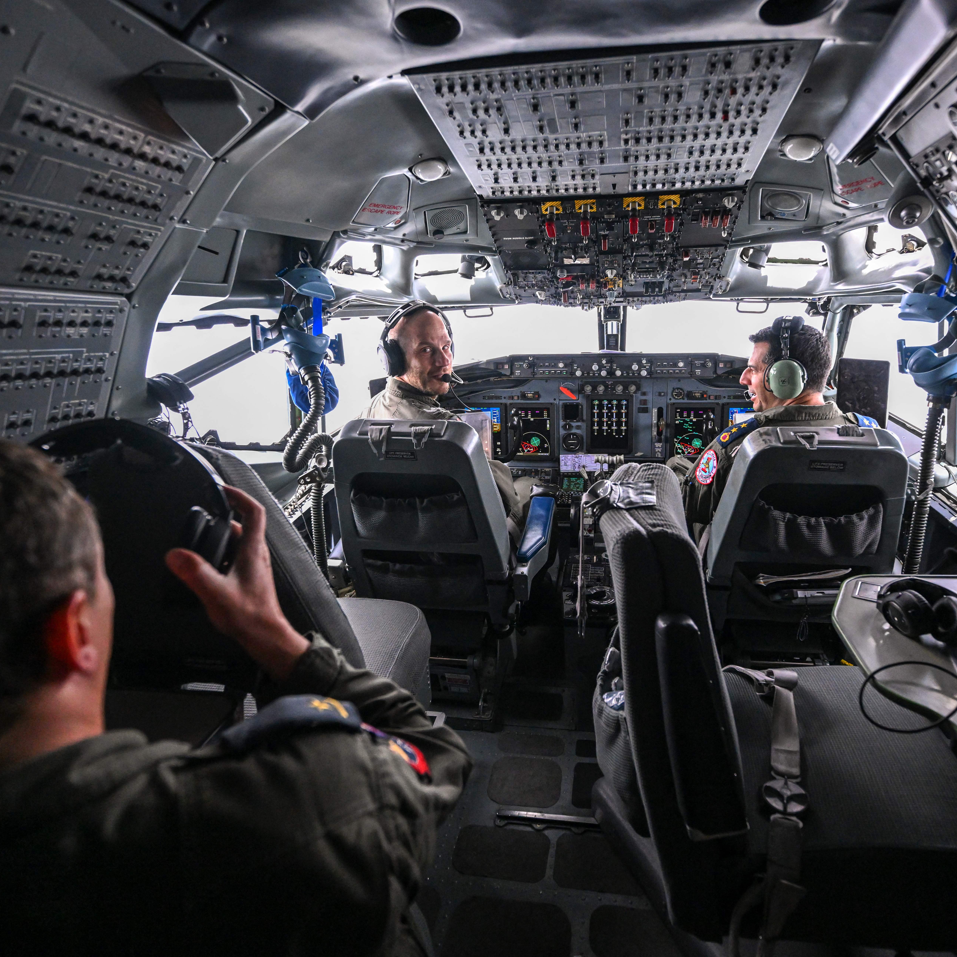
(1) Give me the range from the camera to the black headset near x=931, y=613. I need it in cm. Leave out the unit.
Solution: 113.8
(2) Give me the range from the camera to the seat cushion near x=393, y=642. I need it in cm. Leave out the unit.
Solution: 148.4
(3) Give me the range from the camera to the spot at pixel x=134, y=772. I need it in cm. Leave out the unit.
Solution: 62.1
(4) Give me the range from the camera to the spot at pixel x=215, y=669. I need it in cm. Leave out the unit.
Solution: 102.5
(5) Give me the range from the camera to the spot at pixel x=286, y=764. I need it in cm. Leave out the unit.
Solution: 65.3
(6) Give me the range from the camera to the spot at pixel x=430, y=455. I need it in cm. Leave out the unit.
Solution: 170.5
(7) Distance from the seat cushion near x=393, y=642 to the black headset near x=931, y=613, in cm? Leave out the unit.
Solution: 101.5
(8) Calculate the distance from the spot at pixel x=430, y=455 to the spot at pixel x=215, y=669. I need it in cm. Leave out the unit.
Solution: 79.0
